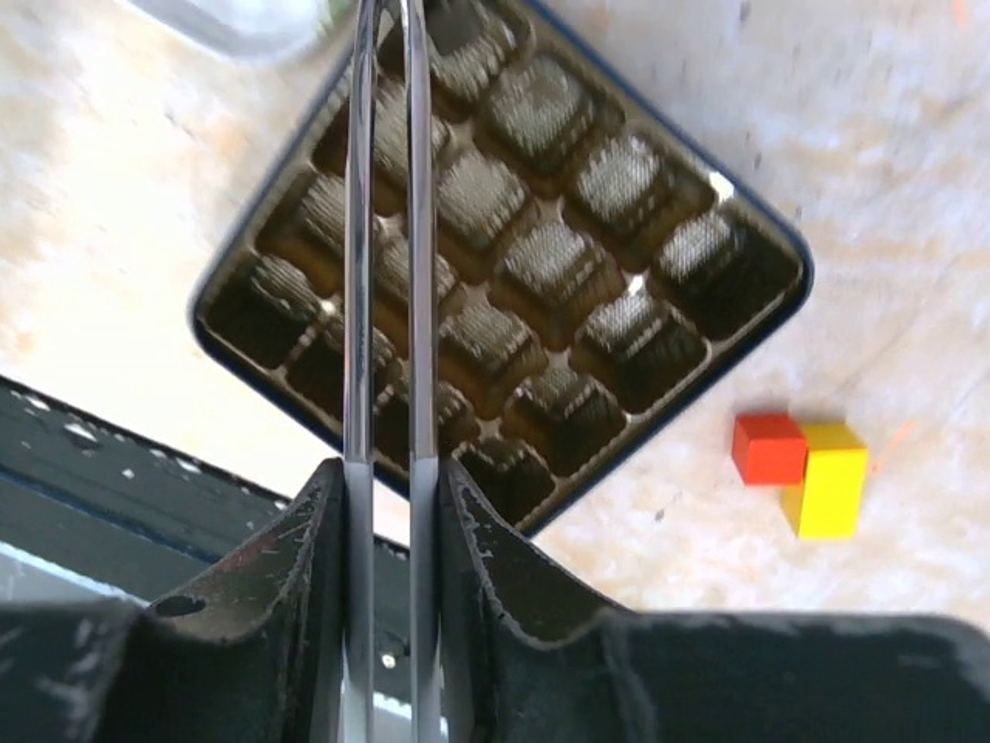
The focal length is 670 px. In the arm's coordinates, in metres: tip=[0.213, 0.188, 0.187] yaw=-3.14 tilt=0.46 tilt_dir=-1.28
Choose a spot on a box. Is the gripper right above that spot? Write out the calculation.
Box: pixel (800, 285)
Going straight down, the gripper lands at: (455, 264)
Gap right in the picture ~ 0.128 m
Gap up in the picture ~ 0.012 m (measured parallel to the ground, though from here the point appears below the landing spot)
Picture right, in the arm's axes = (cos(yaw), sin(yaw)) = (cos(-3.14), sin(-3.14)) = (-1.000, -0.002)
Picture up, in the arm's axes = (-sin(yaw), cos(yaw)) = (0.002, -1.000)
Move = gap right * picture right + gap up * picture up = 0.128 * (-1.000, -0.002) + 0.012 * (0.002, -1.000) = (-0.128, -0.012) m
New position = tip + move = (0.213, 0.188) + (-0.128, -0.012) = (0.085, 0.176) m
Length of the move = sqrt((-0.128)**2 + (-0.012)**2) = 0.129 m
Lined up (within 0.02 m)? 0.129 >= 0.02, so no
